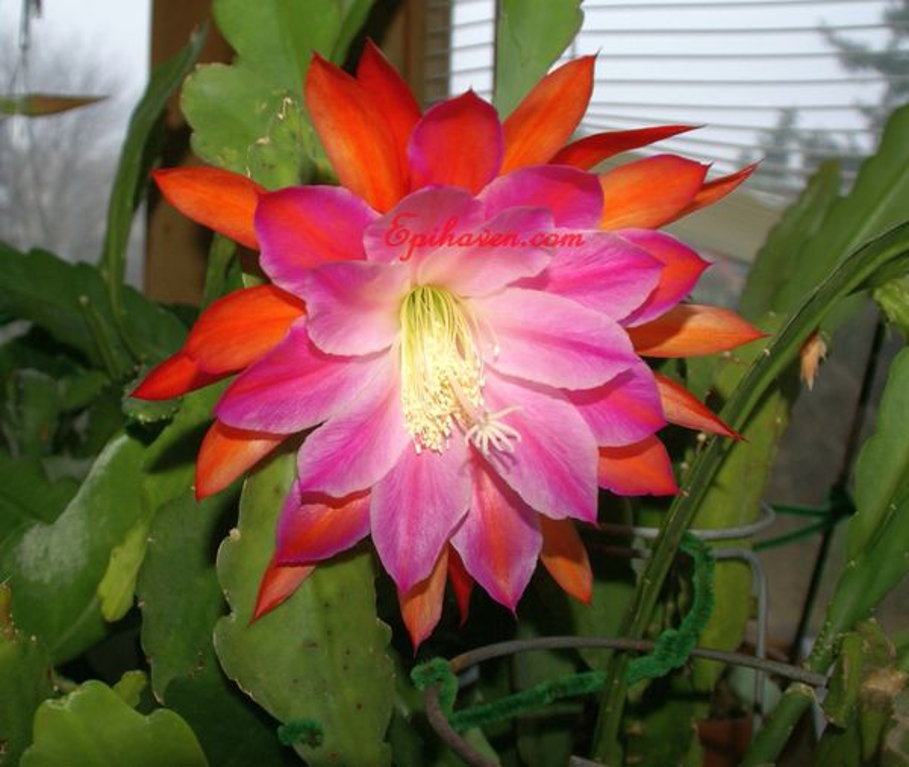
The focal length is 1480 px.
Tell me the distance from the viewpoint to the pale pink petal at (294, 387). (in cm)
39.0 cm
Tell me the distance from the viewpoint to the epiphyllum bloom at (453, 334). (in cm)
41.5 cm
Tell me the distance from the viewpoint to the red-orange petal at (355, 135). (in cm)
39.0 cm
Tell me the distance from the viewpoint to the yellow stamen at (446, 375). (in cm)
41.9 cm
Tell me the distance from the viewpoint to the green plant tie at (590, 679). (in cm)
47.0 cm
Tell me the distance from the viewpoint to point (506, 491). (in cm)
42.4 cm
